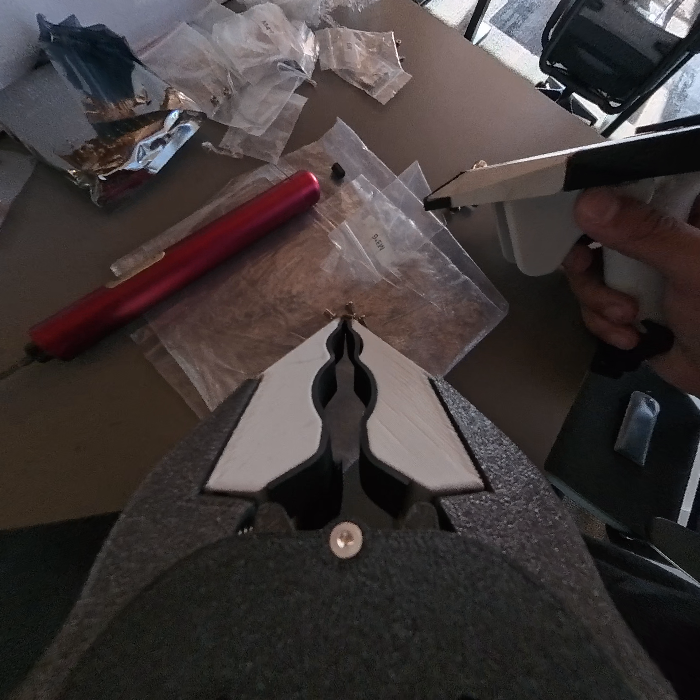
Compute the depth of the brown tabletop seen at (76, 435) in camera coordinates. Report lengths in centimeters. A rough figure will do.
about 14 cm

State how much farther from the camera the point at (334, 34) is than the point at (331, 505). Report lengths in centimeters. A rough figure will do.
about 7 cm

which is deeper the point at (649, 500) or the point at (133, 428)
the point at (649, 500)

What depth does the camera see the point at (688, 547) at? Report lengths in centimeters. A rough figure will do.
about 38 cm

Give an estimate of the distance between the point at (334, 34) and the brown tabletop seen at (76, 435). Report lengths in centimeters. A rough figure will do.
about 31 cm

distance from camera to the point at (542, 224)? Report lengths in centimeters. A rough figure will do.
about 15 cm

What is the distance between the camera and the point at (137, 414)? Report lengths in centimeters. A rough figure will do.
about 15 cm

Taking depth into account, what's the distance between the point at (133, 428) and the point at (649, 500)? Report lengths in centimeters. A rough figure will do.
about 126 cm

